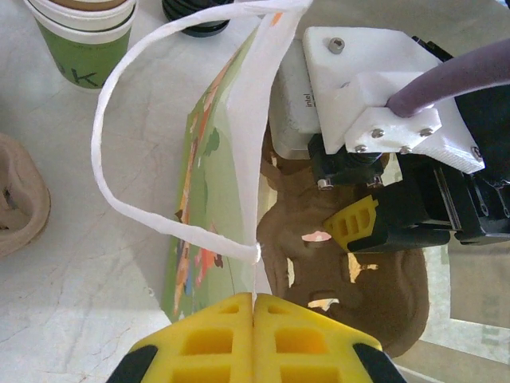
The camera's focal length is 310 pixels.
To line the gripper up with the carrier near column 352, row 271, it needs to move 7.0 cm to the right.
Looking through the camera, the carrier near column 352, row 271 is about 21.6 cm away.
